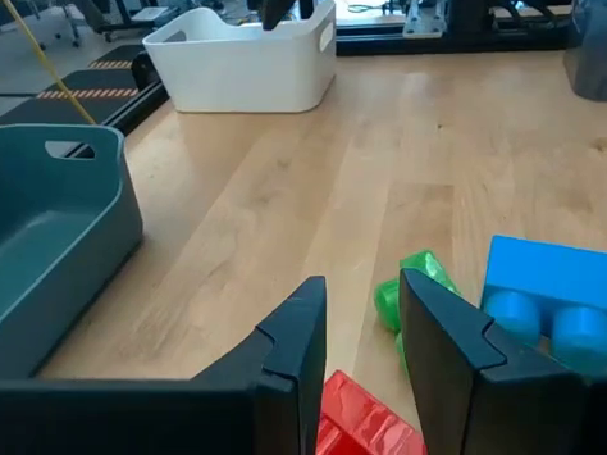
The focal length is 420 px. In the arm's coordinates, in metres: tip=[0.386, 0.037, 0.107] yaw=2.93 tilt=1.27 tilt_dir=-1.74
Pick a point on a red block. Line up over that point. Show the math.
Red block: pixel (359, 417)
Where the gripper would land: (365, 438)
Error right in the image ≈ -0.002 m
Error up in the image ≈ 0.008 m
Image right, in the arm's axes = (cos(yaw), sin(yaw)) = (cos(2.93), sin(2.93)) = (-0.978, 0.210)
Image up, in the arm's axes = (-sin(yaw), cos(yaw)) = (-0.210, -0.978)
Move = error right × image right + error up × image up = -0.002 × (-0.978, 0.210) + 0.008 × (-0.210, -0.978) = (0.000, -0.008) m
New position = tip + move = (0.386, 0.037) + (0.000, -0.008) = (0.386, 0.029) m
Length of the move = √(0.000² + (-0.008)²) = 0.008 m
Already lined up (within 0.02 m)? 0.008 < 0.02, so yes
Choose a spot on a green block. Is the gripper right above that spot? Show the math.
Green block: pixel (387, 301)
Where the gripper would land: (365, 438)
Error right in the image ≈ 0.017 m
Error up in the image ≈ 0.073 m
Image right, in the arm's axes = (cos(yaw), sin(yaw)) = (cos(2.93), sin(2.93)) = (-0.978, 0.210)
Image up, in the arm's axes = (-sin(yaw), cos(yaw)) = (-0.210, -0.978)
Move = error right × image right + error up × image up = 0.017 × (-0.978, 0.210) + 0.073 × (-0.210, -0.978) = (-0.032, -0.068) m
New position = tip + move = (0.386, 0.037) + (-0.032, -0.068) = (0.354, -0.031) m
Length of the move = √((-0.032)² + (-0.068)²) = 0.075 m
Lined up (within 0.02 m)? 0.075 ≥ 0.02, so no
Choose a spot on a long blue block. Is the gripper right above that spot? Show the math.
Long blue block: pixel (596, 301)
Where the gripper would land: (365, 438)
Error right in the image ≈ 0.112 m
Error up in the image ≈ 0.057 m
Image right, in the arm's axes = (cos(yaw), sin(yaw)) = (cos(2.93), sin(2.93)) = (-0.978, 0.210)
Image up, in the arm's axes = (-sin(yaw), cos(yaw)) = (-0.210, -0.978)
Move = error right × image right + error up × image up = 0.112 × (-0.978, 0.210) + 0.057 × (-0.210, -0.978) = (-0.122, -0.032) m
New position = tip + move = (0.386, 0.037) + (-0.122, -0.032) = (0.264, 0.005) m
Length of the move = √((-0.122)² + (-0.032)²) = 0.126 m
Lined up (within 0.02 m)? 0.126 ≥ 0.02, so no
